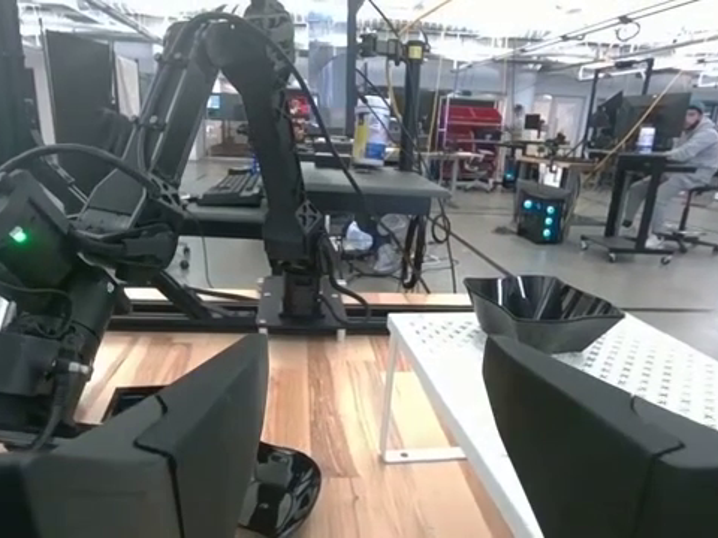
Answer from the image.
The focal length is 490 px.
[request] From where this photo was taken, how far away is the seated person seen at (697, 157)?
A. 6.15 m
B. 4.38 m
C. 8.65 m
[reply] B. 4.38 m
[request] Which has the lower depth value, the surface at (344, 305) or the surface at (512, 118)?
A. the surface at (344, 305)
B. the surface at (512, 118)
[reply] A. the surface at (344, 305)
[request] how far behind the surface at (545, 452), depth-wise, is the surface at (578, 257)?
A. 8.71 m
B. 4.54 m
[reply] B. 4.54 m
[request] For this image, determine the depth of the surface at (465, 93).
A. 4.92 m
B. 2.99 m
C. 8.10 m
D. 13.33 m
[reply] A. 4.92 m
